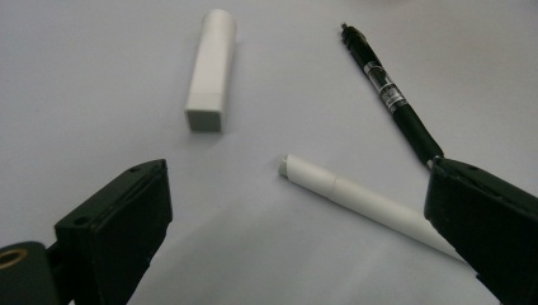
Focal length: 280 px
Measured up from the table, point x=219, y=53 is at 0.8 inches.
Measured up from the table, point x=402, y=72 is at 0.0 inches.
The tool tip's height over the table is 1.2 inches.
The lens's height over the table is 5.0 inches.
